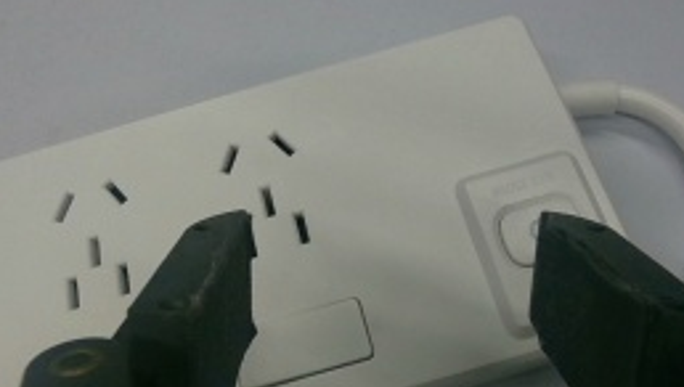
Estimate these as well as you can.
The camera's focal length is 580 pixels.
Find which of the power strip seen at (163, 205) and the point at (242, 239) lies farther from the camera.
power strip seen at (163, 205)
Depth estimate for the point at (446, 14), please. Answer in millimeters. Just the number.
186
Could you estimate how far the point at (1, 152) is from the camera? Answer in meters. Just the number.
0.19
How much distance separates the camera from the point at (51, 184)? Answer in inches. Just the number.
6
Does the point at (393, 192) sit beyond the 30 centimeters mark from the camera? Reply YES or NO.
NO
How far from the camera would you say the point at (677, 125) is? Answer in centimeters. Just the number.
15
